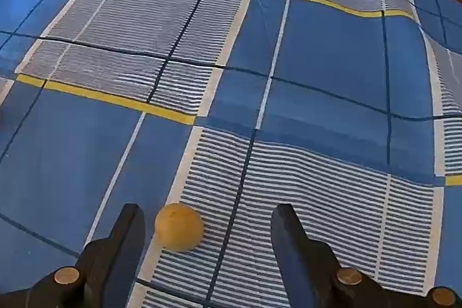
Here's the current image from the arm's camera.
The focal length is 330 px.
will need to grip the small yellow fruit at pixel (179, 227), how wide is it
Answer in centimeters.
2.7 centimeters.

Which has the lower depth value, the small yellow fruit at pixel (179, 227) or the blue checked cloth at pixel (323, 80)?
The small yellow fruit.

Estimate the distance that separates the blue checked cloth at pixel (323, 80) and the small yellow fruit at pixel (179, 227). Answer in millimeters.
147 millimeters.

